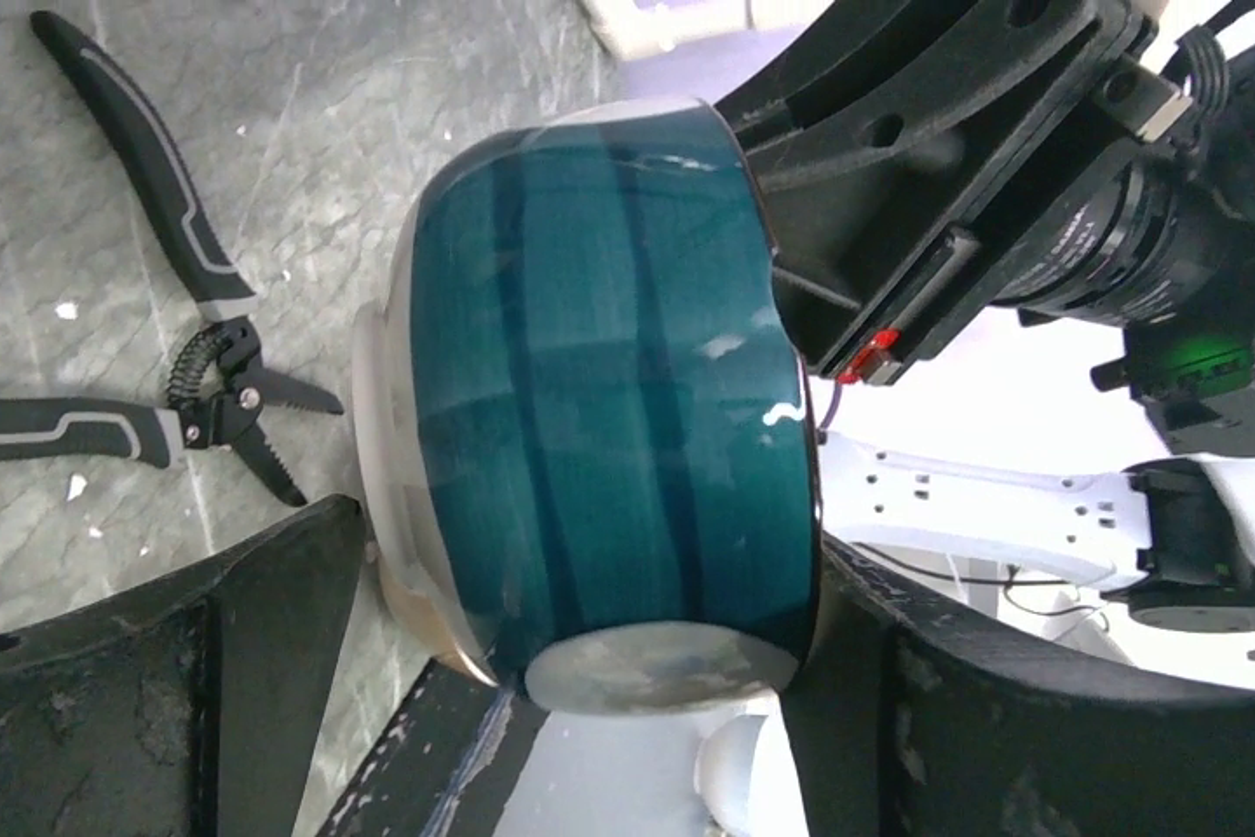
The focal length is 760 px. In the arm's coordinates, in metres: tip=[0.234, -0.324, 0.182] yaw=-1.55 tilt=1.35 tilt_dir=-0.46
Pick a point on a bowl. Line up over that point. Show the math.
Bowl: at (598, 386)
Where the gripper would land: (59, 516)
Error right in the picture: about -0.047 m (measured in the arm's xy plane; from this camera angle, the point appears right of the landing spot)
Error up in the picture: about 0.014 m
Picture right, in the arm's axes = (cos(yaw), sin(yaw)) = (cos(-1.55), sin(-1.55)) = (0.021, -1.000)
Picture up, in the arm's axes = (-sin(yaw), cos(yaw)) = (1.000, 0.021)
Move = error right * picture right + error up * picture up = -0.047 * (0.021, -1.000) + 0.014 * (1.000, 0.021) = (0.013, 0.047) m
Target = tip + move = (0.234, -0.324) + (0.013, 0.047) = (0.247, -0.277) m
Distance to move = sqrt(0.013^2 + 0.047^2) = 0.049 m
Already lined up (within 0.02 m)? 0.049 >= 0.02, so no
